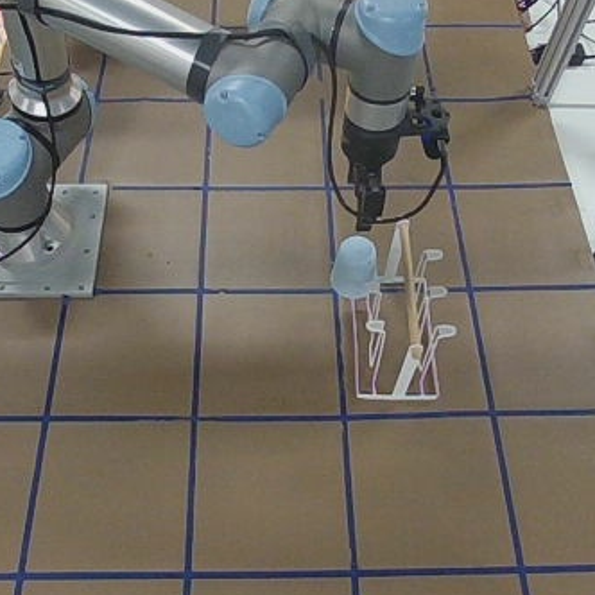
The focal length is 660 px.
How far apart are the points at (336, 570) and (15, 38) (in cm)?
88.8
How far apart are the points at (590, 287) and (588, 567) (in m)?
0.490
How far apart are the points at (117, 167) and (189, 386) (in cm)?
51.0
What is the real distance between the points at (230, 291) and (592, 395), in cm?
63.0
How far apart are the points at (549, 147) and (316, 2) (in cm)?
82.9
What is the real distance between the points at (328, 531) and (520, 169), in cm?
81.6
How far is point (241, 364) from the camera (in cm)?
111.5
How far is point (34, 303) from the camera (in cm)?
117.4
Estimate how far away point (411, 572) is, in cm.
94.6
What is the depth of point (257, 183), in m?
1.306
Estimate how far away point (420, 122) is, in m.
0.827
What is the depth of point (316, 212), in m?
1.275
